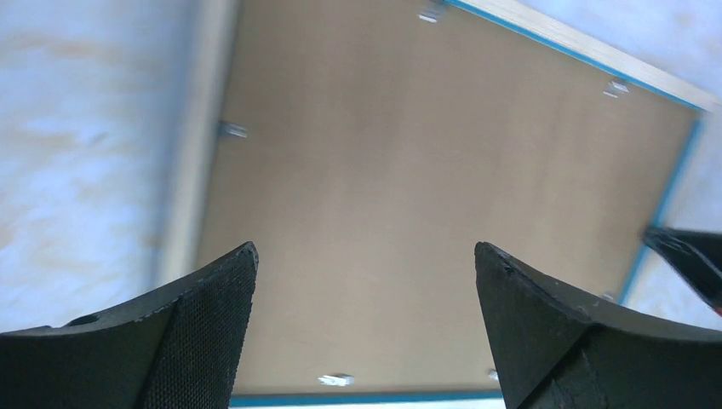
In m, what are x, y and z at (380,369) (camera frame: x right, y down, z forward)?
(0.011, 0.143, 0.319)

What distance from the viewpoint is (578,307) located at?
8.2 centimetres

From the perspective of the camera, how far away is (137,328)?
0.070 meters

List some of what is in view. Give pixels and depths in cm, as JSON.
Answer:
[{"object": "backing board", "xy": [409, 196], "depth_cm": 28.1}, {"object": "rail", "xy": [191, 196], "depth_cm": 23.4}]

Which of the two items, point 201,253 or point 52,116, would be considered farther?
point 201,253

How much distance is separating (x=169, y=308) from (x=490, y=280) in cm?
9.9

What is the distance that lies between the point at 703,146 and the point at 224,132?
45.3 centimetres

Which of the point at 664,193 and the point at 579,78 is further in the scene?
the point at 664,193

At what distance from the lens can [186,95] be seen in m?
0.217

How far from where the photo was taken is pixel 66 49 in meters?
0.194

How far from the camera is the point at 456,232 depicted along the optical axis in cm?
30.3

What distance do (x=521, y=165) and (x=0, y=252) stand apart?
1.179ft

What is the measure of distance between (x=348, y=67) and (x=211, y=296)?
0.184m

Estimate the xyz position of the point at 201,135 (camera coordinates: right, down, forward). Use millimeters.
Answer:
(-102, -42, 226)

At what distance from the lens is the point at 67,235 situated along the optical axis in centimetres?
21.9

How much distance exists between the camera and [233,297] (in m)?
0.119

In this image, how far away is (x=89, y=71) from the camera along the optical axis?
20.0cm
